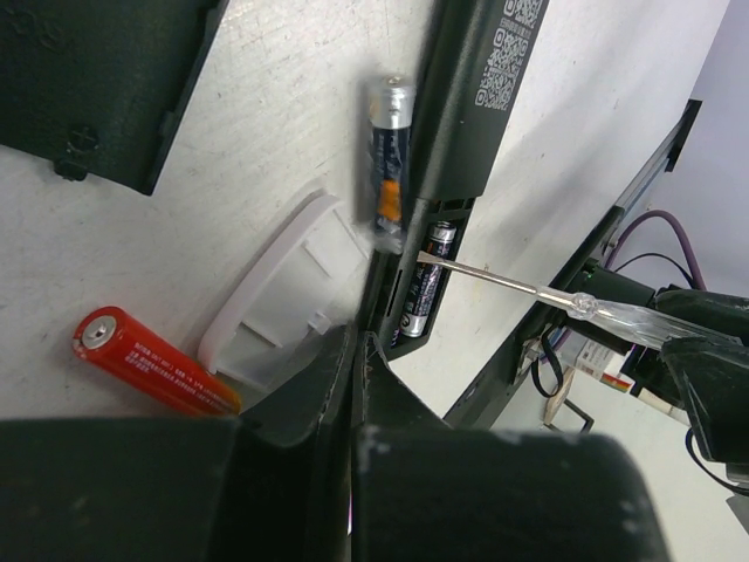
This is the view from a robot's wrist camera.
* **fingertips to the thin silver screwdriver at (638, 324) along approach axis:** 11 mm
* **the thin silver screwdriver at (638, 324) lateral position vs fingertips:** Right 98 mm
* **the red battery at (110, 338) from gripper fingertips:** 83 mm
